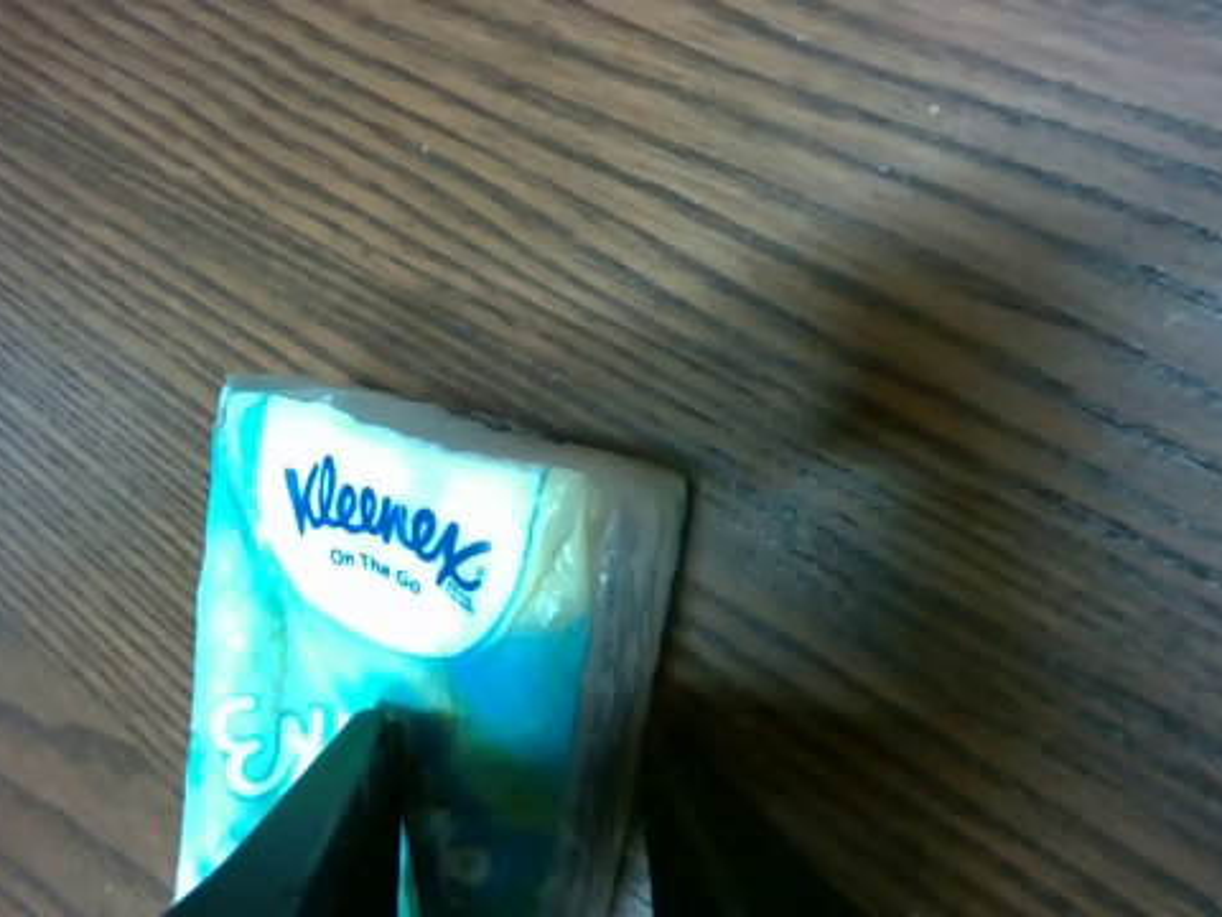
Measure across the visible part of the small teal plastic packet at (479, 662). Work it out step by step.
Real size ≈ 5.4 cm
Edge pixels: (196, 634), (649, 679)
Apparent size = √((649 − 196)² + (679 − 634)²) = 455 px
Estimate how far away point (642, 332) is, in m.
0.099
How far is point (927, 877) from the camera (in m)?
0.088
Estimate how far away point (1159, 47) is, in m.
0.077
